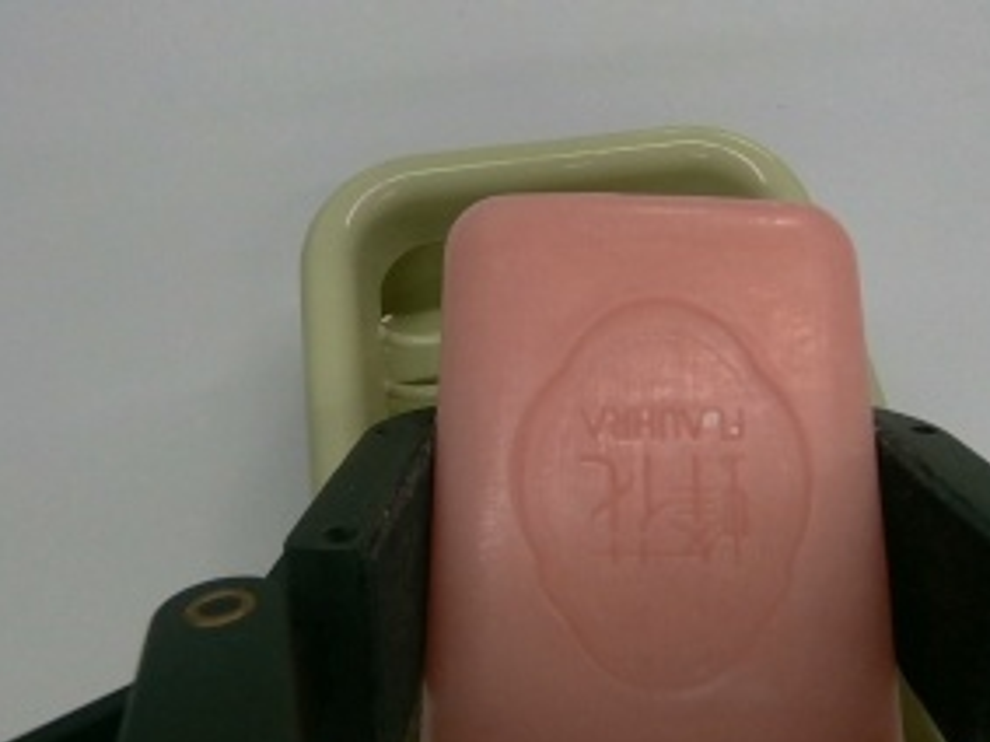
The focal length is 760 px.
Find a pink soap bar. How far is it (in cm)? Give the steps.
Position in the image: (662, 684)
Edges: (435, 518), (876, 518)
Size in the image = 876 - 435 = 441 px
Real size ≈ 4.8 cm
Distance = focal length * real size / size in the image = 760 * 4.8 / 441 = 8.3 cm
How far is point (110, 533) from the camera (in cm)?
13.2
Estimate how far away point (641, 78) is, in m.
0.17
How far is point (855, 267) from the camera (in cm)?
9.0
